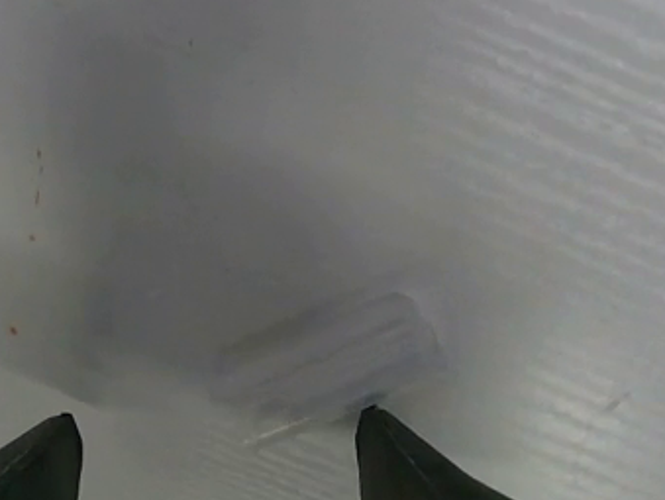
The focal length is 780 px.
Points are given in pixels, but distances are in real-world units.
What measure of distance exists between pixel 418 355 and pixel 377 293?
1.5 cm

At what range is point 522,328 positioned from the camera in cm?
14.3

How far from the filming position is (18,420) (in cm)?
15.7

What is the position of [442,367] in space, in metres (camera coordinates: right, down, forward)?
(0.020, 0.022, 0.146)

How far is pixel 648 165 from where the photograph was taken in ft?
0.433

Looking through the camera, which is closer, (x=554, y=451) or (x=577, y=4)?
(x=577, y=4)

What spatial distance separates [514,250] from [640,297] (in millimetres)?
23

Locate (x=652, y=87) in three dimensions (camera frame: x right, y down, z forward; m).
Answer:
(0.049, -0.025, 0.128)

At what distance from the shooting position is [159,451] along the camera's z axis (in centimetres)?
15.7

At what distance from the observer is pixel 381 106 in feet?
0.431

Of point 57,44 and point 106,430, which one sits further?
point 106,430

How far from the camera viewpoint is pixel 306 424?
15.2 cm

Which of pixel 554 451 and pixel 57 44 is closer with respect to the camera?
pixel 57 44

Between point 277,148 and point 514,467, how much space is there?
0.077m

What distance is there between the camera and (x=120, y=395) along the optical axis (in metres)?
0.153

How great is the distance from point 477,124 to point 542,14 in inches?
0.73

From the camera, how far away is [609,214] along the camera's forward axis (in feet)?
0.444

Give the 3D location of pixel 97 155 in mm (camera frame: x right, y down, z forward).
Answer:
(-42, -17, 137)

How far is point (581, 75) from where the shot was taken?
0.128 m

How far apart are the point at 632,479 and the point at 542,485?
0.65 inches

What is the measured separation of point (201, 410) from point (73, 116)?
0.062m
